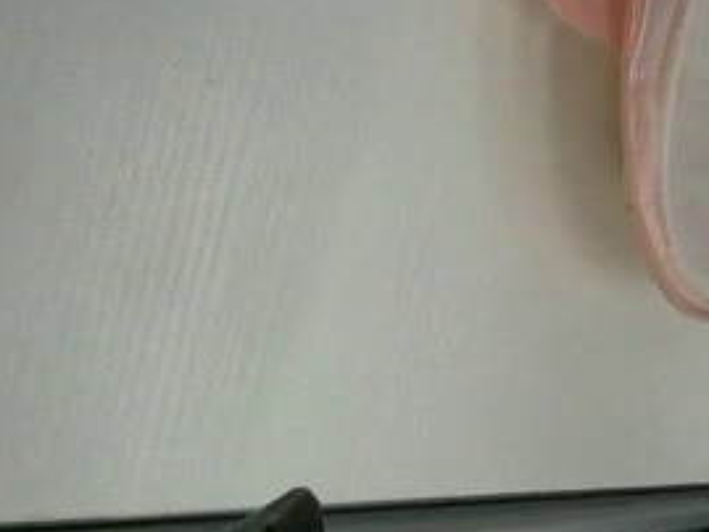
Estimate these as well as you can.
Depth to the spot at 119,169, please. Measure in millimeters. Answer: About 211 mm
Estimate the camera's range to the spot at 249,309. Measure in millimeters. Answer: About 241 mm
what depth is the spot at 59,90 at
Measure in millimeters. Answer: About 199 mm
